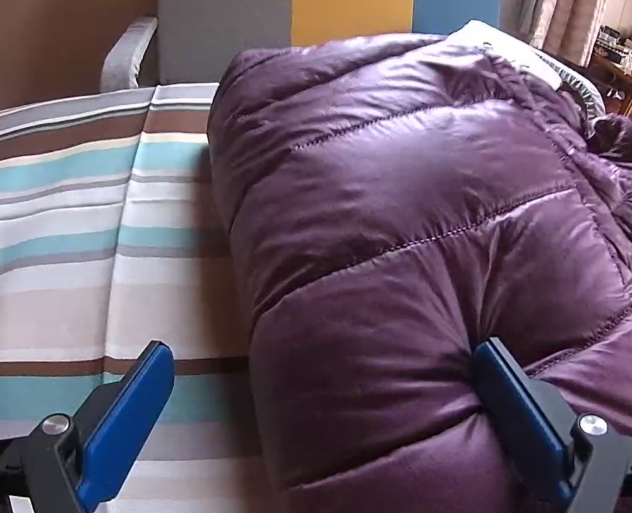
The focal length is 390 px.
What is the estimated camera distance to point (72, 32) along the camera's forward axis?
3.291 feet

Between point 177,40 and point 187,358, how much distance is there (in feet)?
3.240

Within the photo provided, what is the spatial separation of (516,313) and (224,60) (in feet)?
3.397

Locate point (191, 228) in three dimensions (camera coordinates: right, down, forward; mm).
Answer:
(-76, -17, 229)

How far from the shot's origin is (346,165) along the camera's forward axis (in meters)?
0.148

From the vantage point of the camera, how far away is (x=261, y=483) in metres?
0.134

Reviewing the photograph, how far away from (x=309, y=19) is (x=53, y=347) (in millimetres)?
1048

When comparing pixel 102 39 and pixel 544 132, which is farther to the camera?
pixel 102 39

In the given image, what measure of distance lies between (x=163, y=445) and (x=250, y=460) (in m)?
0.037

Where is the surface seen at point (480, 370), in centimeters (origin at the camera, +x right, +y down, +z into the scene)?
(4.7, 3.3, 10.2)

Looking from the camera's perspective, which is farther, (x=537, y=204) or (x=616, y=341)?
(x=537, y=204)

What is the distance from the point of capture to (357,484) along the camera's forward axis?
89 millimetres

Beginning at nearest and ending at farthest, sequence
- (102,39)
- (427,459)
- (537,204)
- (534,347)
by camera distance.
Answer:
(427,459)
(534,347)
(537,204)
(102,39)

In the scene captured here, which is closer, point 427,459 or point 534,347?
point 427,459

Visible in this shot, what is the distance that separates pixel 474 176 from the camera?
137mm

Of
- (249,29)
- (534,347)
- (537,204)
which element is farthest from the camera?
(249,29)

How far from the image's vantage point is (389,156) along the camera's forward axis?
0.481 feet

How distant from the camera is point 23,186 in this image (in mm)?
243

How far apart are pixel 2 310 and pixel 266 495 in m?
0.172

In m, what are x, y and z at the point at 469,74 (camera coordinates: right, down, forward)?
(0.083, -0.098, 0.181)

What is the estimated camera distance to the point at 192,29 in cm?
86.6

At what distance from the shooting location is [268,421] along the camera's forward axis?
0.117m

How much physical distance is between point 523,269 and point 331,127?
100 mm
